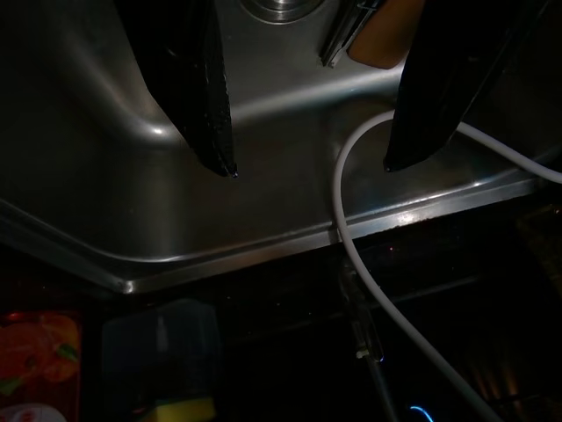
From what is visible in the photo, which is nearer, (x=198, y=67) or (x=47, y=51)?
(x=198, y=67)

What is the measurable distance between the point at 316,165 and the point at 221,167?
347mm

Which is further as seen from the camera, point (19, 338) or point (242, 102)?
point (242, 102)

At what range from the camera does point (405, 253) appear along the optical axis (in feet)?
1.522

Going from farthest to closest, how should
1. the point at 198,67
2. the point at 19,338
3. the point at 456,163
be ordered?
the point at 456,163 > the point at 19,338 > the point at 198,67

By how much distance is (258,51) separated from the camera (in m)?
0.408

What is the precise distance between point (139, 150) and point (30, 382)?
260 mm

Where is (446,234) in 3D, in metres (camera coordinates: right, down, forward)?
(0.219, 0.017, 0.451)

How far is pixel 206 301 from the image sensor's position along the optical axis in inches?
17.80

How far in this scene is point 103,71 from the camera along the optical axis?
36.0 centimetres

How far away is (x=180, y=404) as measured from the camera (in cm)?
38.6

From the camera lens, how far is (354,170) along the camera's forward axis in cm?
42.9

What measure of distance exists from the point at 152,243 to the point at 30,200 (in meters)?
0.137

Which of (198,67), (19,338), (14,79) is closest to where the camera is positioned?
(198,67)

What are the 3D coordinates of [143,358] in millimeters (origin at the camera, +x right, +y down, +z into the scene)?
(-154, 158, 404)

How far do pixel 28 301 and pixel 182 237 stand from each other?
15.5 cm

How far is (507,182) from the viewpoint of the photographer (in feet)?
1.319

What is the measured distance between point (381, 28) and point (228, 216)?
10.89 inches

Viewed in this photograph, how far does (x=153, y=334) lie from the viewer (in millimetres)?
413

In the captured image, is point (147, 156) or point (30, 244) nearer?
point (30, 244)

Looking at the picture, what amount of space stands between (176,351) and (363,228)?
0.257m

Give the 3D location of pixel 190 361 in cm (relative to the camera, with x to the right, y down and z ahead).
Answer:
(-9.8, 15.8, 39.5)

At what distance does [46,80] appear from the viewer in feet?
1.007
